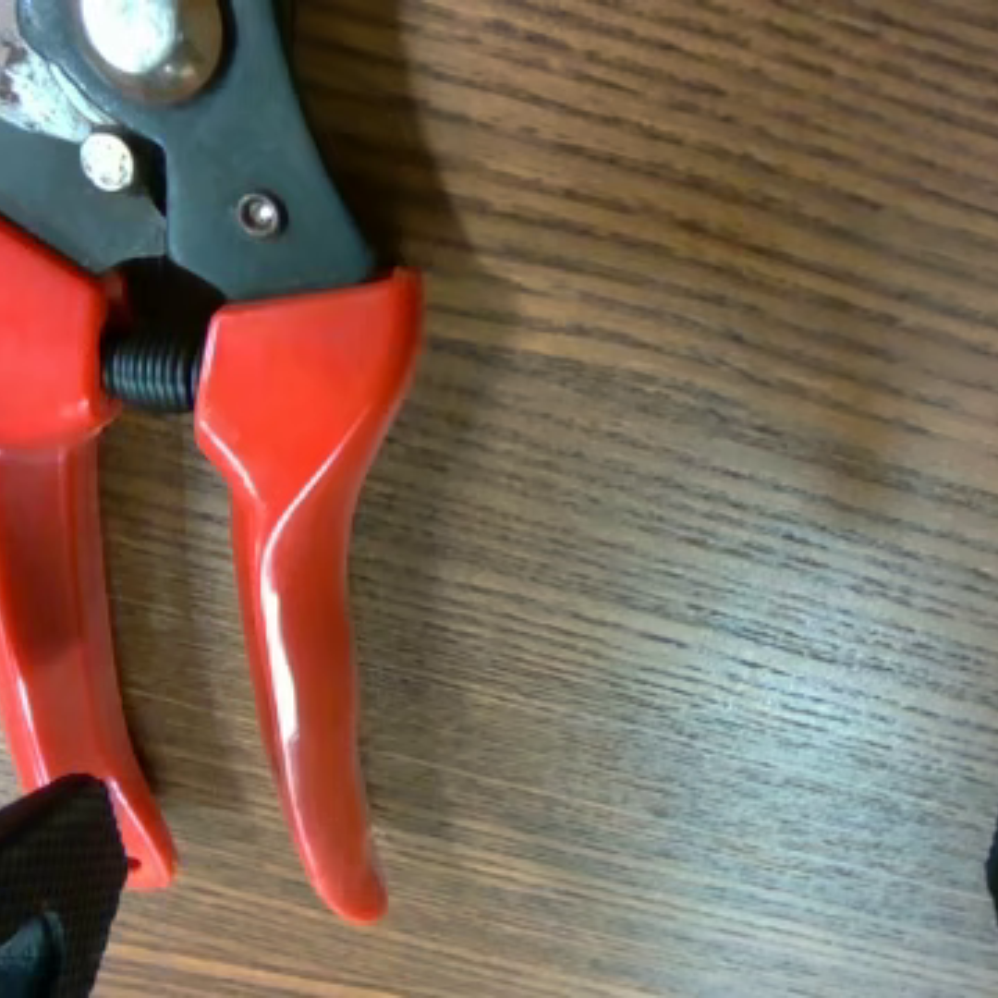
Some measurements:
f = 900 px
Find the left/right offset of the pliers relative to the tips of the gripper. Left: 1.7 inches.
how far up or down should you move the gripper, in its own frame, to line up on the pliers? Up: 2.1 inches.
